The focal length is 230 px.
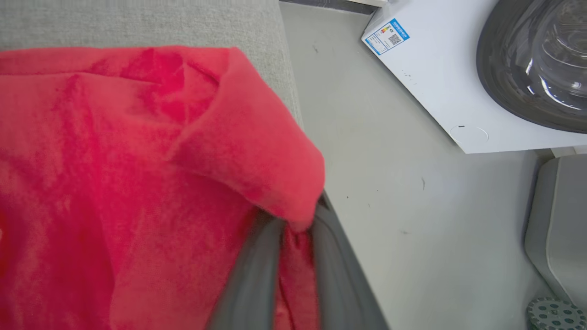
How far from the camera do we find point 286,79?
18.6 centimetres

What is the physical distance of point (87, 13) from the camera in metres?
0.12

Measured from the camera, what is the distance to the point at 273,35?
0.18 meters

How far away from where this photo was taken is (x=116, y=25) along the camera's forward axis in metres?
0.13

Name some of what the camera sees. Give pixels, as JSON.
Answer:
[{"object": "pale floor", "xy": [389, 206]}]

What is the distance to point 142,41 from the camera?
134 millimetres

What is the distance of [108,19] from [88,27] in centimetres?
1.2

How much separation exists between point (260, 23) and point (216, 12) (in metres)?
0.04

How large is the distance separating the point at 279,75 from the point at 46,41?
0.14m

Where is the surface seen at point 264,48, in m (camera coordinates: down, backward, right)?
(-0.090, -0.178, -0.022)

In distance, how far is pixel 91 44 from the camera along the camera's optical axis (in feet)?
0.39

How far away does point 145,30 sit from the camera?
0.444ft

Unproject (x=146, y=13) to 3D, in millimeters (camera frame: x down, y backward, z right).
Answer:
(-93, -136, -91)

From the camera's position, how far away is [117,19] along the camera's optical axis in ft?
0.42
